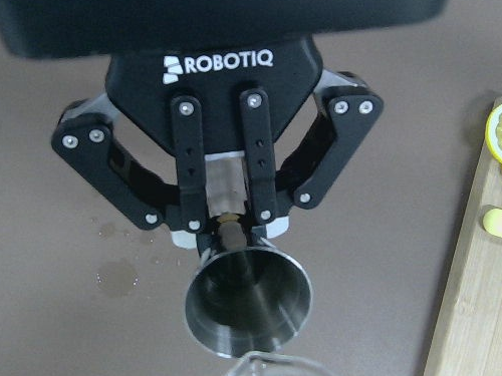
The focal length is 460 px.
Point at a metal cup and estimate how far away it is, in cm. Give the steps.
Pixel: (248, 302)
Opposite edges: (212, 350), (279, 250)
Size in the image = √((279 - 212)² + (350 - 250)²) = 120 px
Actual size ≈ 5.4 cm
Depth = focal length · actual size / size in the image = 460 · 5.4 / 120 = 20.7 cm
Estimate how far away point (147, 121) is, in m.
0.184
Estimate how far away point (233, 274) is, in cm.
21.8
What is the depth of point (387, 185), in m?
0.397
